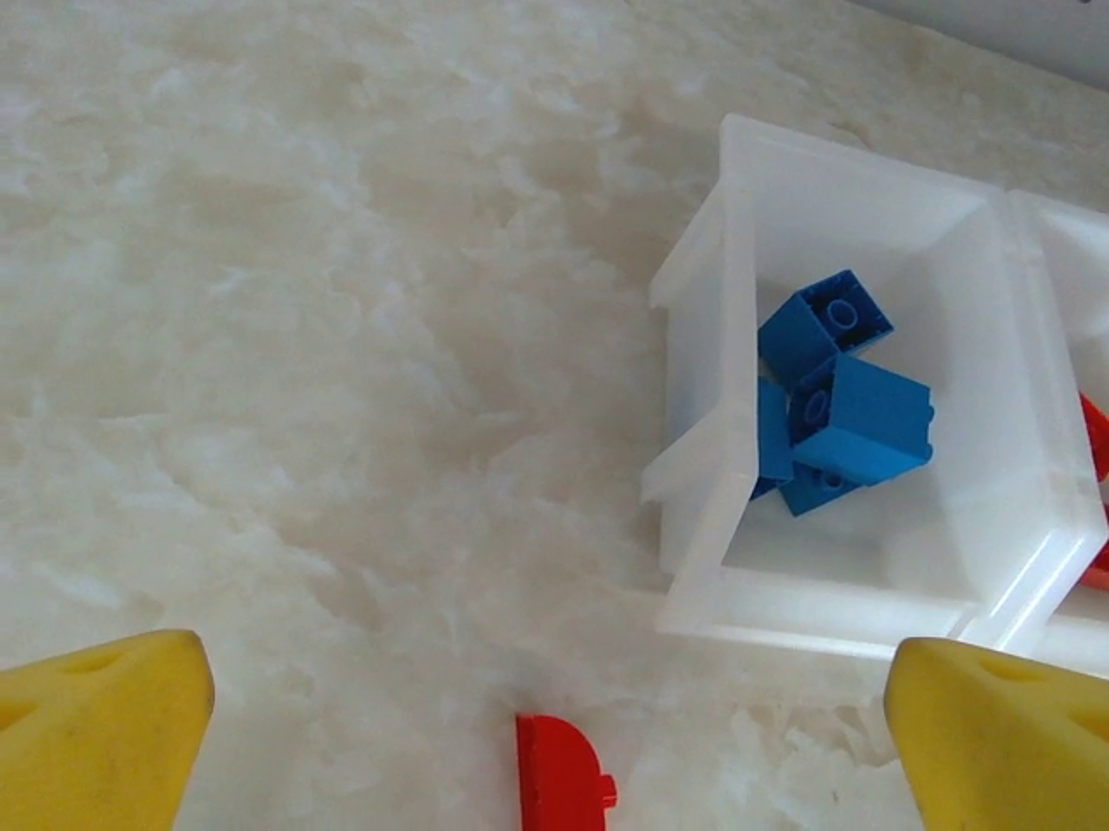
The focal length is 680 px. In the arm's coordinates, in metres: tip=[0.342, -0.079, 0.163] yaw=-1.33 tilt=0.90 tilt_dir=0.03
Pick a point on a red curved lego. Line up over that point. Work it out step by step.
Red curved lego: pixel (567, 795)
Going straight down, the gripper lands at: (429, 699)
Error right in the image: about 0.039 m
Error up in the image: about -0.027 m
Image right, in the arm's axes = (cos(yaw), sin(yaw)) = (cos(-1.33), sin(-1.33)) = (0.238, -0.971)
Image up, in the arm's axes = (-sin(yaw), cos(yaw)) = (0.971, 0.238)
Move = error right * image right + error up * image up = 0.039 * (0.238, -0.971) + (-0.027) * (0.971, 0.238) = (-0.017, -0.044) m
New position = tip + move = (0.342, -0.079) + (-0.017, -0.044) = (0.325, -0.123) m
Length of the move = sqrt((-0.017)^2 + (-0.044)^2) = 0.047 m
Already lined up (within 0.02 m)? 0.047 >= 0.02, so no
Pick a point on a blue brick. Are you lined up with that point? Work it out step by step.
Blue brick: pixel (860, 416)
Going straight down, the gripper lands at: (429, 699)
Error right in the image: about 0.138 m
Error up in the image: about 0.093 m
Image right, in the arm's axes = (cos(yaw), sin(yaw)) = (cos(-1.33), sin(-1.33)) = (0.238, -0.971)
Image up, in the arm's axes = (-sin(yaw), cos(yaw)) = (0.971, 0.238)
Move = error right * image right + error up * image up = 0.138 * (0.238, -0.971) + 0.093 * (0.971, 0.238) = (0.123, -0.112) m
New position = tip + move = (0.342, -0.079) + (0.123, -0.112) = (0.465, -0.191) m
Length of the move = sqrt(0.123^2 + (-0.112)^2) = 0.166 m
Lined up (within 0.02 m)? 0.166 >= 0.02, so no
